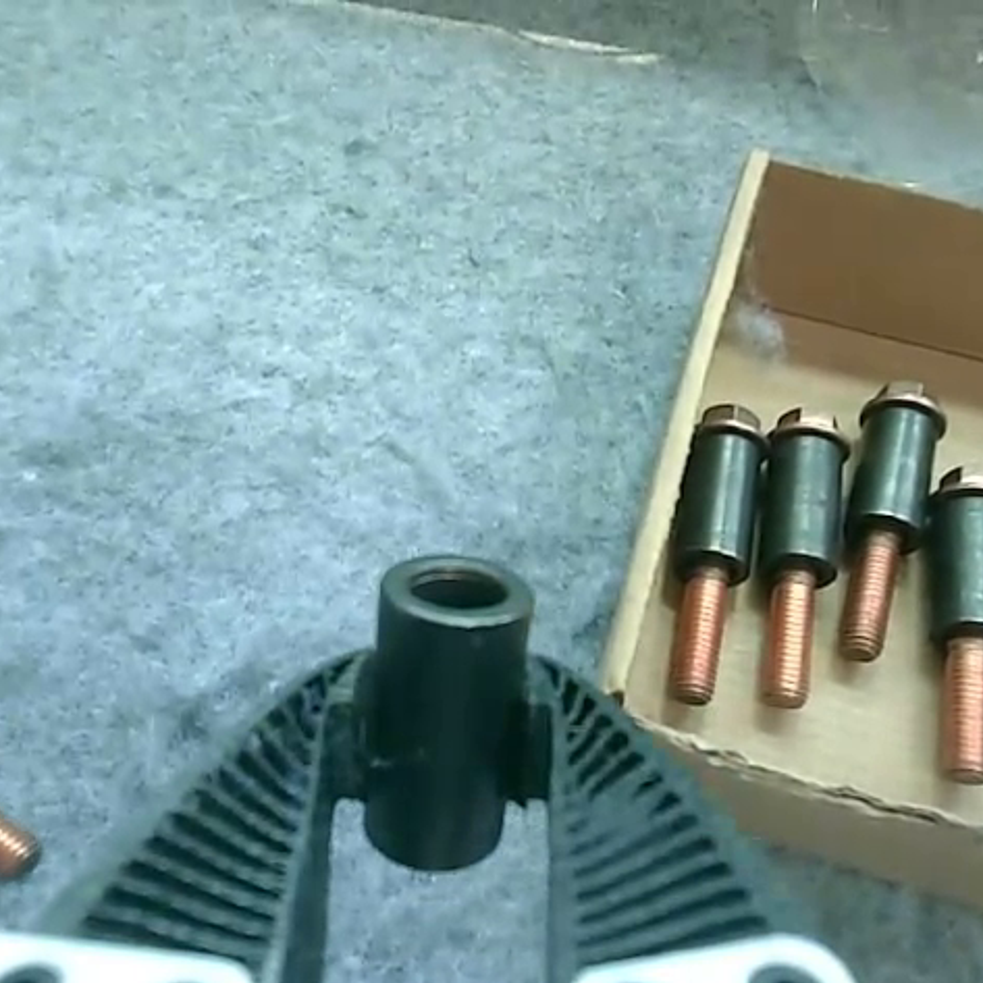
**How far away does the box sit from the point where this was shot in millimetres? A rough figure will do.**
245

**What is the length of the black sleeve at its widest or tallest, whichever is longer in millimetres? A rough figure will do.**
40

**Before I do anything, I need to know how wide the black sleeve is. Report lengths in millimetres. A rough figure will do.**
22

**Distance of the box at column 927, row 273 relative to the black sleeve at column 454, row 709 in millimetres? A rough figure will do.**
195

